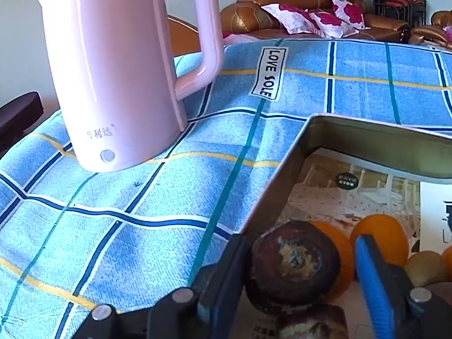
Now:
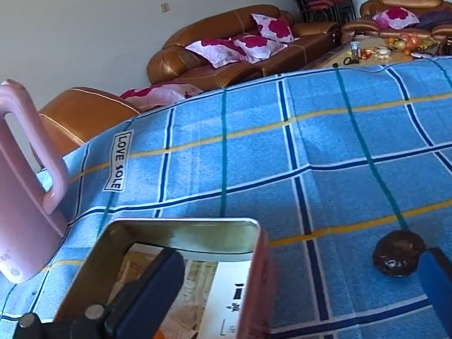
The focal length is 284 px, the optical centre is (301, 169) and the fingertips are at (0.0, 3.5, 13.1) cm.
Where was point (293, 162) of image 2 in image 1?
out of view
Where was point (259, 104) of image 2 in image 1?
[420, 65]
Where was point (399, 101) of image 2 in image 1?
out of view
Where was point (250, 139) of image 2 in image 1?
[414, 91]
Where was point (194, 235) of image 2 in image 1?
[404, 151]
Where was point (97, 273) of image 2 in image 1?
[294, 164]
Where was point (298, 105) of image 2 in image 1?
out of view
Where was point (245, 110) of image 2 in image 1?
[409, 66]
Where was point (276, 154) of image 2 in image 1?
[440, 110]
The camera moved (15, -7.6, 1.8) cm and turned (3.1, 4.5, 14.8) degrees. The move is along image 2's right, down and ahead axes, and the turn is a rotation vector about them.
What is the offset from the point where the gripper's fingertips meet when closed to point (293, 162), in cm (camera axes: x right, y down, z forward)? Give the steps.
Same point in image 1: out of view, so can't triangulate
Depth ≈ 29.5 cm
Right of the camera = (x - centre x) · depth / focal length = (293 - 301) · 29.5 / 284 = -0.8 cm
Down from the camera = (y - centre y) · depth / focal length = (162 - 169) · 29.5 / 284 = -0.7 cm
From the fingertips = (right, down, depth) - fingertips = (-0.8, -0.7, 29.5) - (0.0, 3.5, 13.1) = (-0.8, -4.2, 16.4) cm
Between the fingers? no
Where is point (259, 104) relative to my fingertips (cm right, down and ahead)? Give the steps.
Same point in image 1: (420, 65)
Lens distortion: too large to triangulate
Depth ≈ 34.7 cm
Right of the camera ≈ -5.3 cm
Down from the camera ≈ -8.2 cm
From the fingertips = (right, down, depth) - fingertips = (-5.3, -8.2, 34.7) - (0.0, 3.5, 13.1) = (-5.3, -11.7, 21.6) cm
Between the fingers? no
